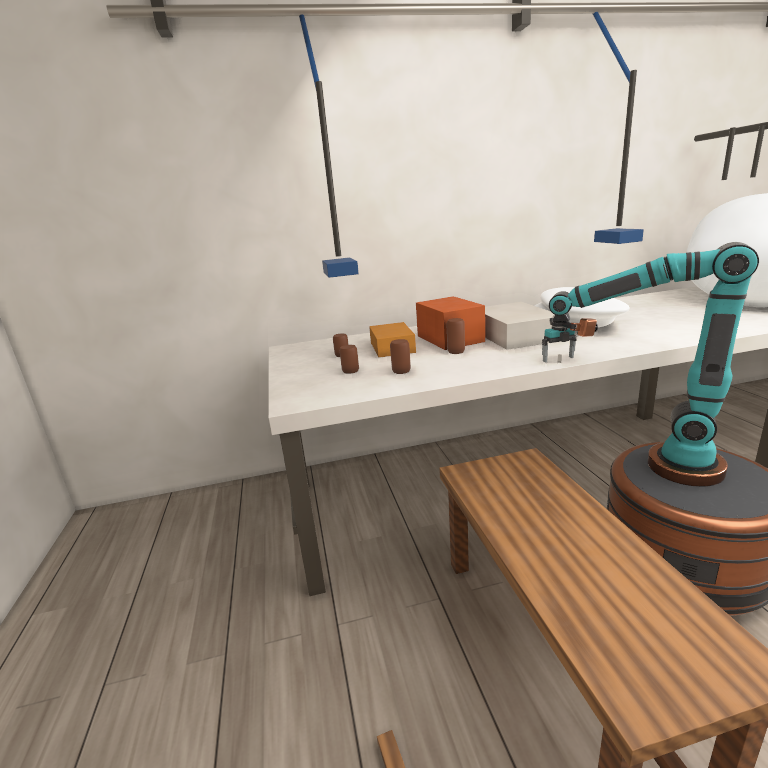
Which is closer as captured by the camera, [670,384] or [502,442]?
[502,442]

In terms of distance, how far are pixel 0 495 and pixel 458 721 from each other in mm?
2120

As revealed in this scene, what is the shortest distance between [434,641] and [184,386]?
183.8 centimetres

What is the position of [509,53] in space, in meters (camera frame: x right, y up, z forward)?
(0.654, 1.723, 2.398)

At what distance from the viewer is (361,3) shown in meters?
2.178

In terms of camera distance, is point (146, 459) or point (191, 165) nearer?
point (191, 165)

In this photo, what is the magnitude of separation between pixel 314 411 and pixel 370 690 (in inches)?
37.52

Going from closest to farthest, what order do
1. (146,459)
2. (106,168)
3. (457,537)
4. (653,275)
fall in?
(653,275), (457,537), (106,168), (146,459)

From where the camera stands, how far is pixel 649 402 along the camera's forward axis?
3087 millimetres

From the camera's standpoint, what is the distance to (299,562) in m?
2.128

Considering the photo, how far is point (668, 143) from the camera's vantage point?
2765 mm

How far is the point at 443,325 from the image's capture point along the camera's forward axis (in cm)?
211.2

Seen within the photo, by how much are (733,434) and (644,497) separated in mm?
1710

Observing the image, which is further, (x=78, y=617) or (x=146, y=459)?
(x=146, y=459)

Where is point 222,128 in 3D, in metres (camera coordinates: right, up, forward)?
(-0.779, 1.232, 2.217)

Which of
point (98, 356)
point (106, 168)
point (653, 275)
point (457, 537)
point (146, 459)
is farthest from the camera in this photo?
point (146, 459)

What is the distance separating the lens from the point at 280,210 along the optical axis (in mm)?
2397

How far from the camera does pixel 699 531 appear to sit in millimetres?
1539

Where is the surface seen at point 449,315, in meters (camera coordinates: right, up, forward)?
(0.299, 0.313, 2.101)

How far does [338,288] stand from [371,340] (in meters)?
0.467

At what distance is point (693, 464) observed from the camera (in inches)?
67.53

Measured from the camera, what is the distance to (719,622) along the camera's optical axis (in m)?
1.132

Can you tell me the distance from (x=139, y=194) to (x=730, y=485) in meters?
2.829
